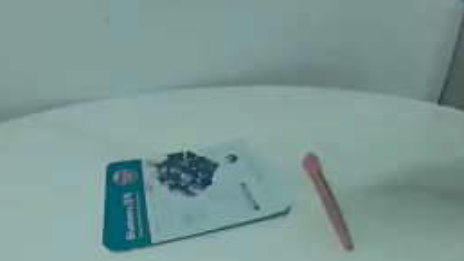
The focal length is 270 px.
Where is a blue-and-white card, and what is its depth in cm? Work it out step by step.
Pixel: (186, 193)
Opposite edges: (104, 209), (272, 178)
Apparent span = sqrt((272 - 104)^2 + (209 - 178)^2) = 171 px
Real span ≈ 15.3 cm
Distance from the camera = focal length * real span / apparent span = 270 * 15.3 / 171 = 24.2 cm
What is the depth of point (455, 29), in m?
0.671
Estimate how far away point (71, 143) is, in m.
0.309
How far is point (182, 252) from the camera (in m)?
0.187
